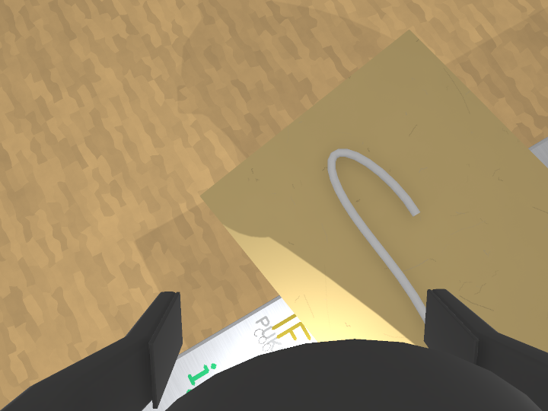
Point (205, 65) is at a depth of 1.07 meters.
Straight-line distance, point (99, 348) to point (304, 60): 0.84 meters.
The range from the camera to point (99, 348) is 0.95 meters.
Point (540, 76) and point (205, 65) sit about 0.83 meters from each other.
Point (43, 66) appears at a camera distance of 1.08 meters.
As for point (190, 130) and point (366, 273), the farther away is point (190, 130).
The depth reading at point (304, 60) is 1.06 meters.
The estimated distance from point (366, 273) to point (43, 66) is 1.10 meters.
